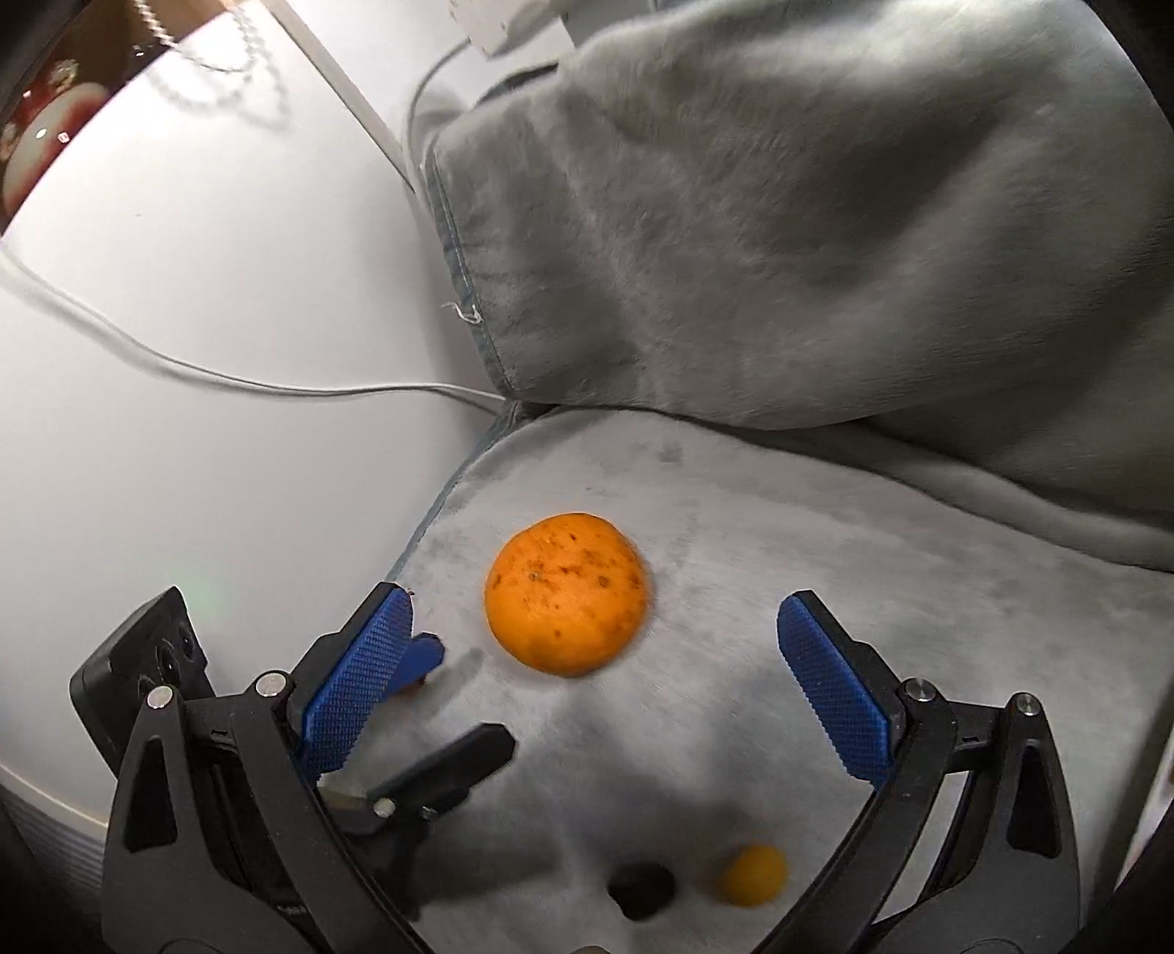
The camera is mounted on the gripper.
**Edge to edge, how wide is the orange at (x=569, y=584) (inches)? Number only.**
2.8

**How far does the camera sit from the orange at (x=569, y=584) (inches)? Number only.**
6.8

